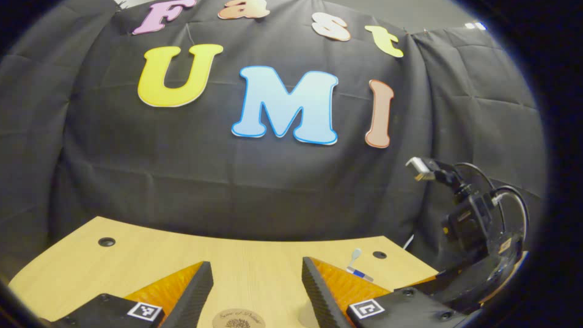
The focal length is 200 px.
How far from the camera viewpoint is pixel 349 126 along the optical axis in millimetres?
858

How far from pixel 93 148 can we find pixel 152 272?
719mm

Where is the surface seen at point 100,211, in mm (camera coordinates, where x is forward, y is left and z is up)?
(553, 873, -245)

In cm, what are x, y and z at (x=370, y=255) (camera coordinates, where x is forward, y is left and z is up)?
(68.5, -34.4, -41.3)

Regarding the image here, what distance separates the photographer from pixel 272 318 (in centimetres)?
29.9

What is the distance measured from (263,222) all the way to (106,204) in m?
0.742

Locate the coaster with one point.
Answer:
(239, 323)

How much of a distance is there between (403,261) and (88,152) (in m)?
1.516

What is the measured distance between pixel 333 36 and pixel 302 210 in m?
1.024

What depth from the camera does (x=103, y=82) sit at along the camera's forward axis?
540 mm

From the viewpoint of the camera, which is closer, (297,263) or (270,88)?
(297,263)

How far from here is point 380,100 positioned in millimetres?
890

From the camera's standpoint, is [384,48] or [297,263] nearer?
[297,263]

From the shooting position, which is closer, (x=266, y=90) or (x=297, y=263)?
(x=297, y=263)

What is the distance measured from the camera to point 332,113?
2.738ft

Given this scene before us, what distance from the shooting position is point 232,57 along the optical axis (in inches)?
28.54

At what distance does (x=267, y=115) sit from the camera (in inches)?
30.13

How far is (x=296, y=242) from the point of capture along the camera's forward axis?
2.426ft
